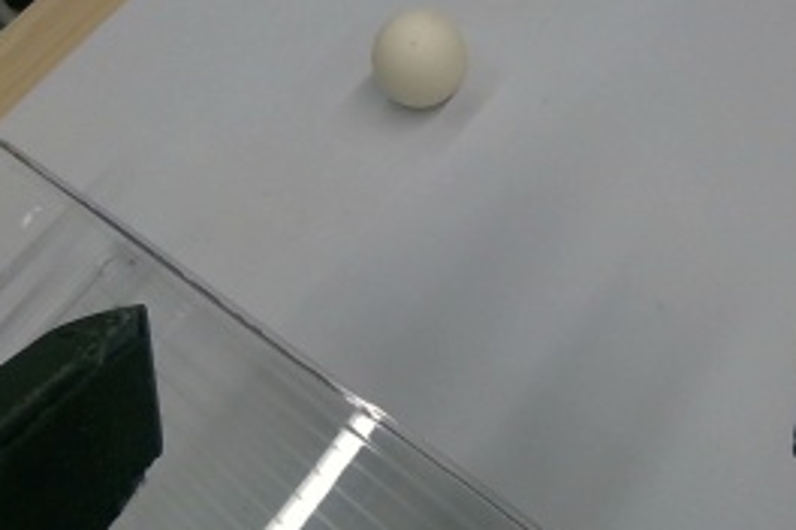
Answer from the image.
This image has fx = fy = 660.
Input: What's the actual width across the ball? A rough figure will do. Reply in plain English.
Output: In reality, the ball is 4cm wide.
